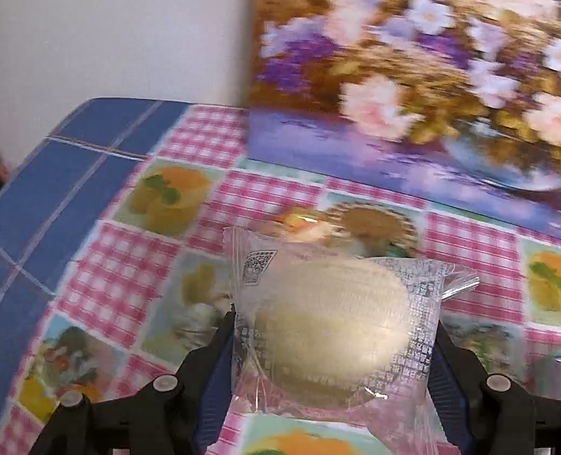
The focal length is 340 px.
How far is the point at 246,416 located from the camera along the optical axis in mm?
242

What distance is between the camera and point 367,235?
346mm

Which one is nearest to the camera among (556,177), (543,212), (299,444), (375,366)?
(375,366)

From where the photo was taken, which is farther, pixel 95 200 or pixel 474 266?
pixel 95 200

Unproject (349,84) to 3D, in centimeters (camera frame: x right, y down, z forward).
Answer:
(7.0, -15.4, 33.0)

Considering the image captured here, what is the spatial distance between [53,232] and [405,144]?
1.510ft

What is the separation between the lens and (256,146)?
416 mm

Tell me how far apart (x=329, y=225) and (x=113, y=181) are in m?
0.31

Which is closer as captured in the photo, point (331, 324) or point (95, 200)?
point (331, 324)

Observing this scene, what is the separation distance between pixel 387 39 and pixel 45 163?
0.56 meters

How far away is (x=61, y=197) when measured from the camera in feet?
1.37

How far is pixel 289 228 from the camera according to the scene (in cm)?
31.0

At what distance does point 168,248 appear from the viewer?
13.84 inches

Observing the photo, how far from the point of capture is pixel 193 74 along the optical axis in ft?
1.63

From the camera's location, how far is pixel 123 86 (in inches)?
22.06

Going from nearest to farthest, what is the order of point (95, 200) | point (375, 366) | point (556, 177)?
point (375, 366)
point (556, 177)
point (95, 200)

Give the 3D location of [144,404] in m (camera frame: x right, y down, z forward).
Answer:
(-0.034, 0.041, 0.067)

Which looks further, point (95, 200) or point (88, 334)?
point (95, 200)

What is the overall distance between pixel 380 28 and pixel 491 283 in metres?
0.29

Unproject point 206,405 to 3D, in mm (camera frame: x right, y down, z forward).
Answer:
(-19, 43, 72)

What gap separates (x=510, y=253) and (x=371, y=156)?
0.20 meters

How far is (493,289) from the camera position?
0.29 metres

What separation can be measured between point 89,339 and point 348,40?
0.40m
